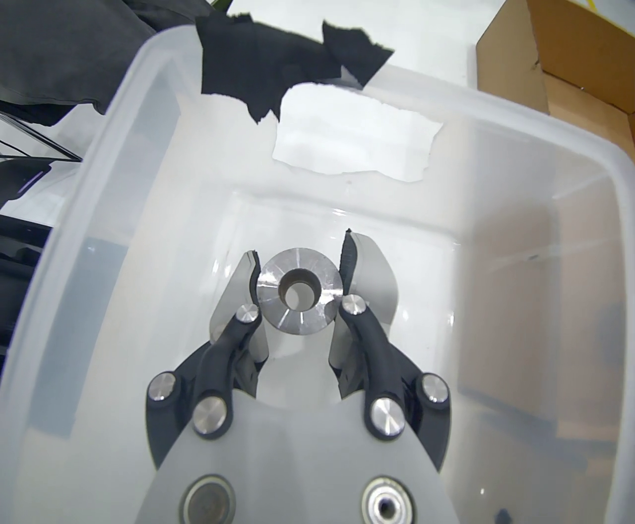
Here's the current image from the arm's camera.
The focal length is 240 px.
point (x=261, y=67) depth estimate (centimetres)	8.6
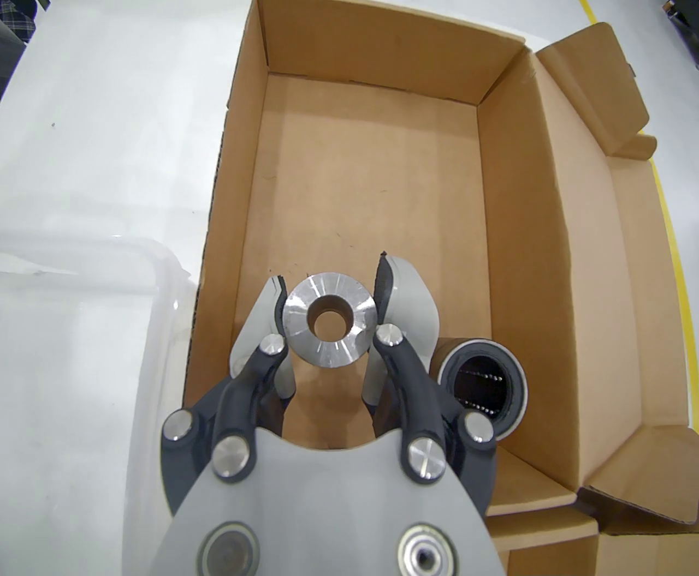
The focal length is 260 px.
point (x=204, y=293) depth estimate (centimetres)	13.2
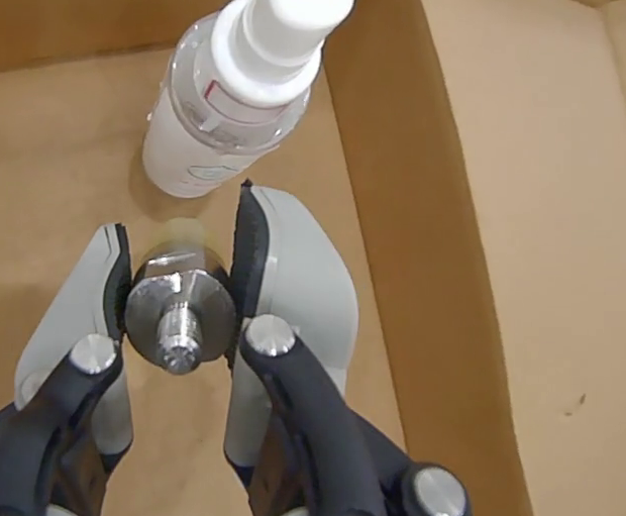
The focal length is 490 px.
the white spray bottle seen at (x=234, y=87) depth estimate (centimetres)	10.5
